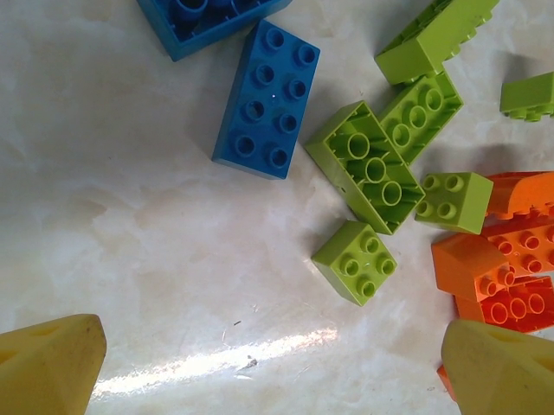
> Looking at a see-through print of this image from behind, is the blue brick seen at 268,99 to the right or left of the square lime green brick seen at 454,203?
right
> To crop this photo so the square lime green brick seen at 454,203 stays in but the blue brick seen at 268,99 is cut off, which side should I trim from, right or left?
left
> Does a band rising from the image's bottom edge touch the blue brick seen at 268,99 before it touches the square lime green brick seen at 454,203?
no
